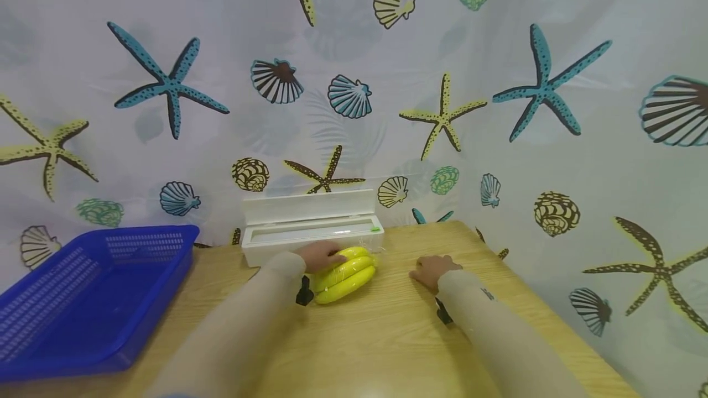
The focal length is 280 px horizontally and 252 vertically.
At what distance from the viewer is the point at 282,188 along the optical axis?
0.68 metres

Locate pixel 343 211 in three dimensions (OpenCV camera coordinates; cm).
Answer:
(-2.4, 4.0, 74.7)

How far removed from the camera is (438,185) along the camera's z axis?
773mm

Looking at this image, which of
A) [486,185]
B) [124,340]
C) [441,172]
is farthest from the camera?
[441,172]

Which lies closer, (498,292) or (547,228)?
(547,228)

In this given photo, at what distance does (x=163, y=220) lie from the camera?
66.2 centimetres

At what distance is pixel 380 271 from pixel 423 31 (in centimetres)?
58.2

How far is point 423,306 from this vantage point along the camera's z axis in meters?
0.57

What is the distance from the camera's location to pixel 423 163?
72.9 centimetres

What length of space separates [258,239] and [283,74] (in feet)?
1.34

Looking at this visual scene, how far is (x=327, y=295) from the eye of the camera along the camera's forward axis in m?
0.57

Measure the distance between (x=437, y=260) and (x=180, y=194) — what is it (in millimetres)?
602

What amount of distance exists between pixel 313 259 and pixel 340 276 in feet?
0.28

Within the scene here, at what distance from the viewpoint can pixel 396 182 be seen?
74.3 cm

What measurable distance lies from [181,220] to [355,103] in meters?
0.51

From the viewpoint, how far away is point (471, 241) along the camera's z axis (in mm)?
775

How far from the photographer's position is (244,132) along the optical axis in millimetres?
587

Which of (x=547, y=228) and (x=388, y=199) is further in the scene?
(x=388, y=199)

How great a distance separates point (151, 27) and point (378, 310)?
695mm

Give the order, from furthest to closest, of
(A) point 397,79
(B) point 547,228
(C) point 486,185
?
(C) point 486,185 > (A) point 397,79 > (B) point 547,228

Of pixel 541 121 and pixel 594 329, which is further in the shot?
pixel 594 329

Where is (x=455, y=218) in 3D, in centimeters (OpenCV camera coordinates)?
(31.5, 6.9, 85.0)

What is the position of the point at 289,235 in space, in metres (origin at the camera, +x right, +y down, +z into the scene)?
(-0.157, 0.103, 0.694)
